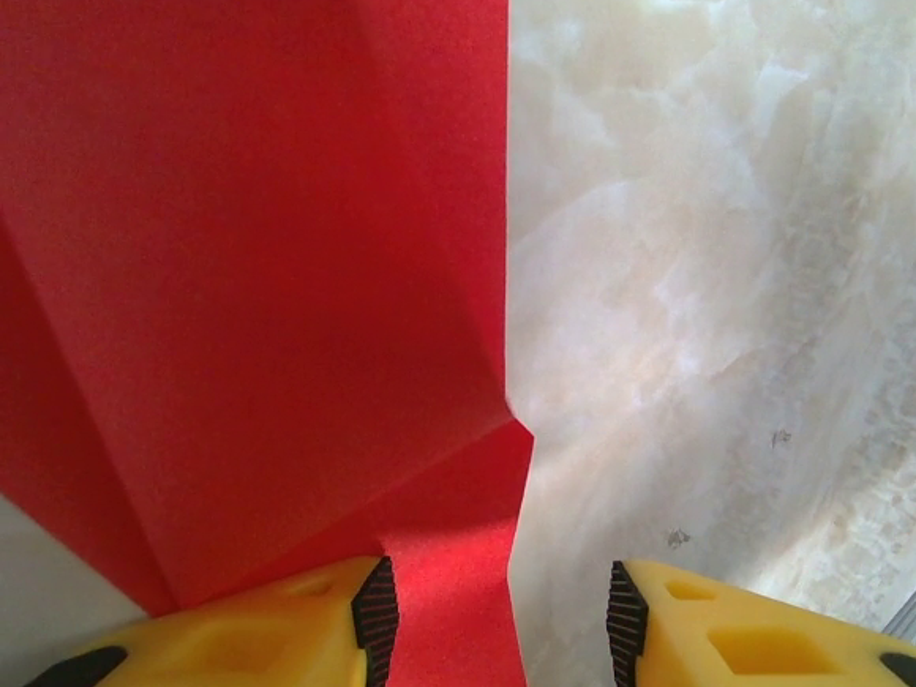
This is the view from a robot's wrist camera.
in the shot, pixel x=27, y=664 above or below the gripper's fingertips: Below
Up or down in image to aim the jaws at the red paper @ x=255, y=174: Up
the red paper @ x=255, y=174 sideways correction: 2.6 cm left
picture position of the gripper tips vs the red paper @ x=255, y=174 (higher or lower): Lower
